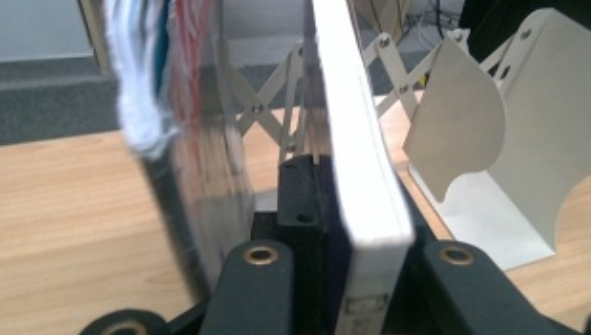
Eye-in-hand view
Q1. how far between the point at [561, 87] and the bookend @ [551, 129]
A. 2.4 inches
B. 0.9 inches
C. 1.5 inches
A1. C. 1.5 inches

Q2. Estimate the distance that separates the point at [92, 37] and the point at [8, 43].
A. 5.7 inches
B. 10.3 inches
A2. B. 10.3 inches

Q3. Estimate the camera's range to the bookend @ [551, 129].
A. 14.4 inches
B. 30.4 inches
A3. A. 14.4 inches

